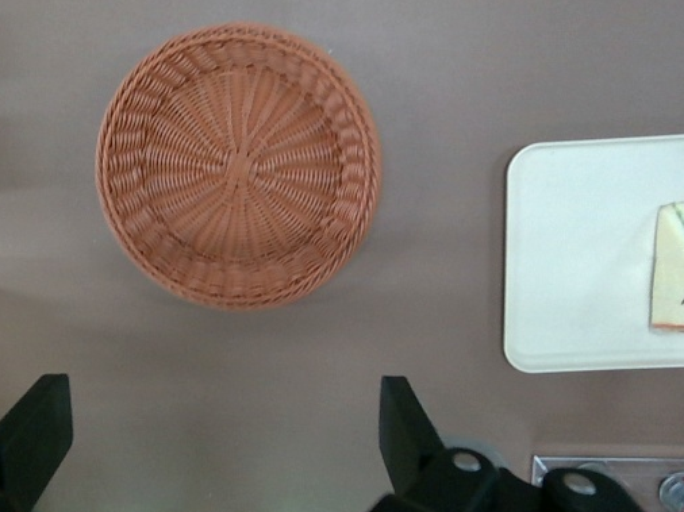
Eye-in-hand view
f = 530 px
how far to the basket weave from the fingertips
A) 0.431m
B) 0.693m
A
